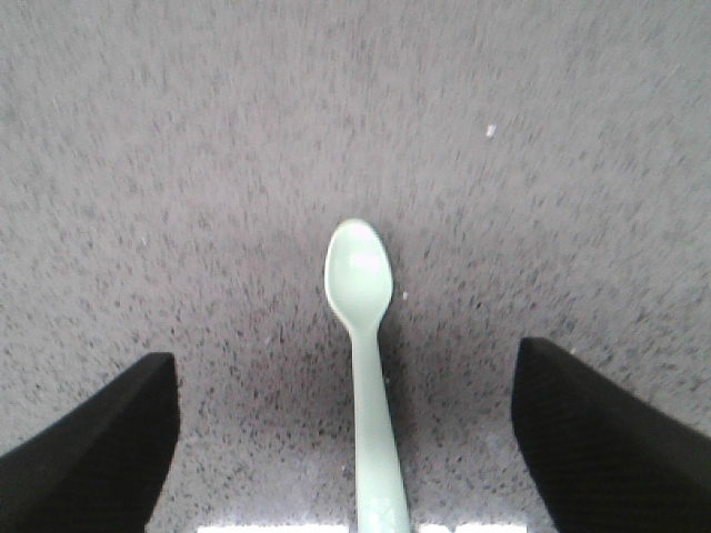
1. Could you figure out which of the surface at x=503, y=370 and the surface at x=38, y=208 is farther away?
surface at x=38, y=208
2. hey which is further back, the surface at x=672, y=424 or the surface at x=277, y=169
surface at x=277, y=169
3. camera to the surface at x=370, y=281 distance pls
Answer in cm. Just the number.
27.2
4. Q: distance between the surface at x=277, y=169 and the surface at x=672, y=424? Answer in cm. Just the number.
24.7
